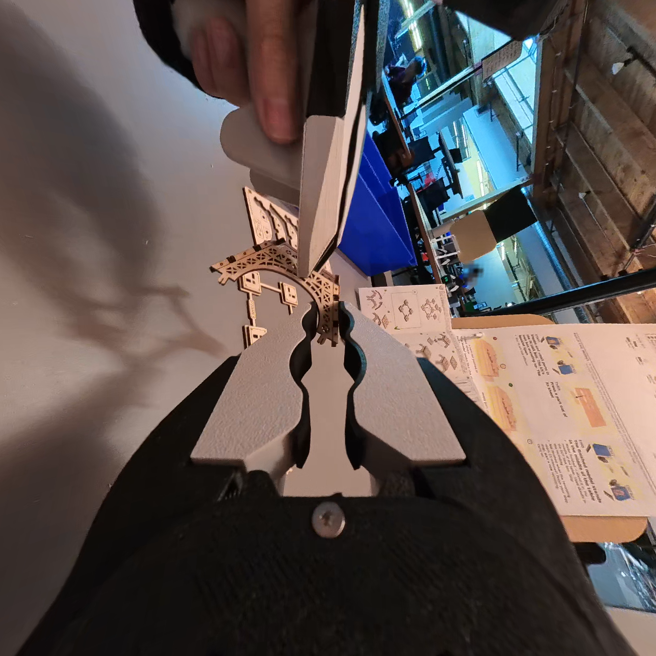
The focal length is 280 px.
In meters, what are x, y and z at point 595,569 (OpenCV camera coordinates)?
(4.357, 3.945, 4.491)

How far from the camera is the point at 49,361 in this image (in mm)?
130

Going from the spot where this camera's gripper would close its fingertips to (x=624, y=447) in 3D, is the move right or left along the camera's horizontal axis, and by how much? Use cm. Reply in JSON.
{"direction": "right", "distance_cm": 43.0}

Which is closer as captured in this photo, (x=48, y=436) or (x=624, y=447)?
(x=48, y=436)

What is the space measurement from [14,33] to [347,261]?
0.425 metres

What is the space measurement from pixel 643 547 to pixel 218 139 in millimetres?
7855

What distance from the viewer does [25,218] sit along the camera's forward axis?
138 mm

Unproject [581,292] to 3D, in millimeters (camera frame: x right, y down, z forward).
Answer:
(665, -93, 722)

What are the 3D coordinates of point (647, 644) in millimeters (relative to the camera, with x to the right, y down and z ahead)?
(4863, 4806, 4183)

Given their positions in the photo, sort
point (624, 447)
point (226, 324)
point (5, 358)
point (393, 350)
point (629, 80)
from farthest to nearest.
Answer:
point (629, 80), point (624, 447), point (226, 324), point (5, 358), point (393, 350)

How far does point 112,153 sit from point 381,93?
11.537 ft

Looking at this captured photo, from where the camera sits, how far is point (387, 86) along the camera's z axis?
2921 mm

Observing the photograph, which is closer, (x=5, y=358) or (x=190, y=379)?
(x=5, y=358)

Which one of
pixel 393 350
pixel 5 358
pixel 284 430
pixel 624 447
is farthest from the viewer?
pixel 624 447

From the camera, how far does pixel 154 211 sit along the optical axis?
0.200 m

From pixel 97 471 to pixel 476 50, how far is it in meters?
7.203

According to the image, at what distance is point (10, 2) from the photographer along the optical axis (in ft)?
0.521

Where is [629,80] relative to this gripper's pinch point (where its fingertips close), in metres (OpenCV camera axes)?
(3.956, -3.232, 3.462)

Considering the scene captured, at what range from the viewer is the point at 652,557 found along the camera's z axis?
4.475 m

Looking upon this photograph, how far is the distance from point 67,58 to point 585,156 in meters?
7.157

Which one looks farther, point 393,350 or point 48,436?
point 48,436

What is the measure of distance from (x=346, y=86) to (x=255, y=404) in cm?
11.4

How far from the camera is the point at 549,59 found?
167.97 inches

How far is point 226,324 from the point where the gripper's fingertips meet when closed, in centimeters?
11.3

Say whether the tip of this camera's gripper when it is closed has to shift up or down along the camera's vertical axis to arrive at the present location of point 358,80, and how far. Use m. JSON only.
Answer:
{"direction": "up", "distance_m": 0.093}

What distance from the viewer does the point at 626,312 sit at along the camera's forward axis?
4976mm

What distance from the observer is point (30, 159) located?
0.146 m
